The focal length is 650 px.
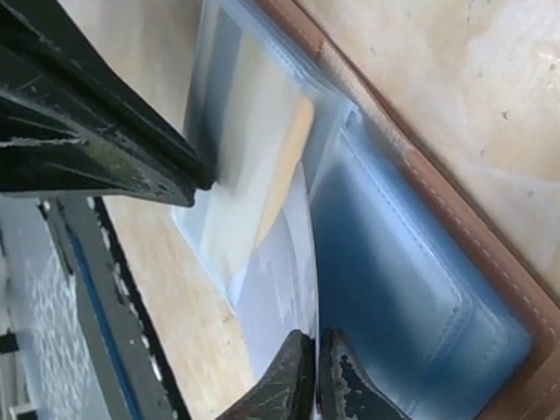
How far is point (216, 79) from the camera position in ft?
0.627

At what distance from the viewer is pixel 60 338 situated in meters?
0.568

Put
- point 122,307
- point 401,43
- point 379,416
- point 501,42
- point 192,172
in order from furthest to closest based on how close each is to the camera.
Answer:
point 122,307, point 192,172, point 401,43, point 501,42, point 379,416

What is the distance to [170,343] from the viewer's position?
32.2cm

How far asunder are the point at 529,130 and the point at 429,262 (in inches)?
1.21

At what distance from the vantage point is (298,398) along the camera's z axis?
0.100 meters

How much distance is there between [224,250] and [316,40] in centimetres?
7.4

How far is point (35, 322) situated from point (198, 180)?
573mm

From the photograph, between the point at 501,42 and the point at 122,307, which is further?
the point at 122,307

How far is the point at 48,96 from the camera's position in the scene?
0.614ft

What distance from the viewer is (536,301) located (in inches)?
4.36

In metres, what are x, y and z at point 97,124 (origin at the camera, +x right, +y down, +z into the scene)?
(-0.051, -0.024, 0.191)

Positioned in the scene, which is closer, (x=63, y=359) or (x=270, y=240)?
(x=270, y=240)

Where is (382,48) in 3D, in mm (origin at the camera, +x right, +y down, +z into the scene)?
(23, -36, 146)

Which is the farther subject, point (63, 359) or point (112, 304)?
point (63, 359)

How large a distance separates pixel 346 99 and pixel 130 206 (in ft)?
0.699

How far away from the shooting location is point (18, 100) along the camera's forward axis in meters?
0.185

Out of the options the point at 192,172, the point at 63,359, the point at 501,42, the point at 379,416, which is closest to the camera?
the point at 379,416

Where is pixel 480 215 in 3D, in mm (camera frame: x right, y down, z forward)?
(40, 1, 125)

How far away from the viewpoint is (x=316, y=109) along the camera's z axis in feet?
0.504

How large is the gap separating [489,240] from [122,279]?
29.4 cm

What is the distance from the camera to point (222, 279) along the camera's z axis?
21.1 cm

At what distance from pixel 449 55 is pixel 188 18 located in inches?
5.33
